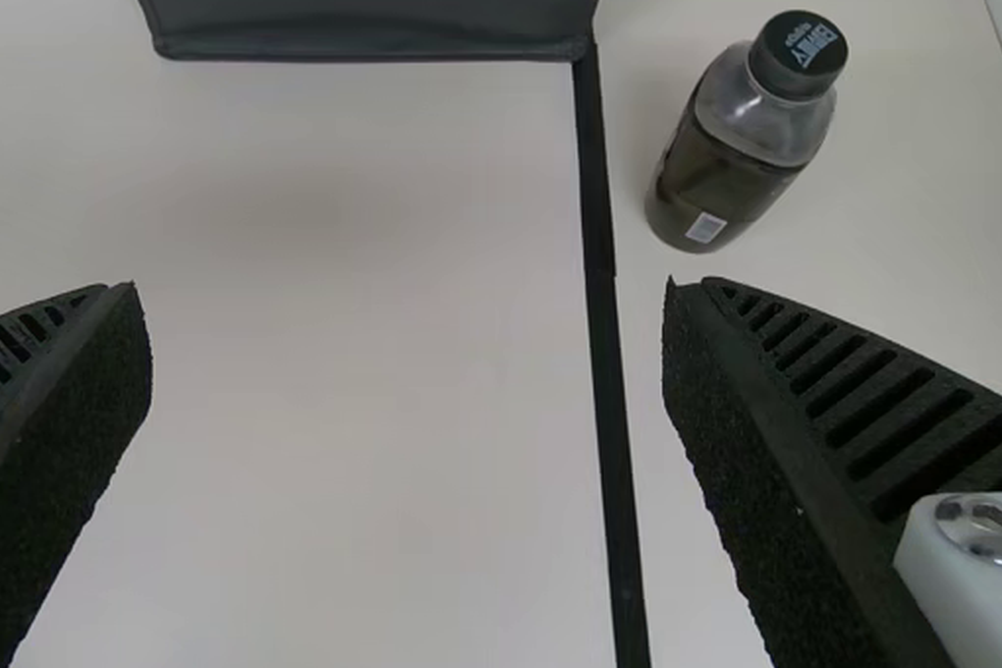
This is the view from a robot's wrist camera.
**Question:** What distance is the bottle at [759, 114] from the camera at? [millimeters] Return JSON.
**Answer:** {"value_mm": 361}

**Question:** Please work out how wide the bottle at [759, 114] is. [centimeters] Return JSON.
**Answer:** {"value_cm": 6.4}

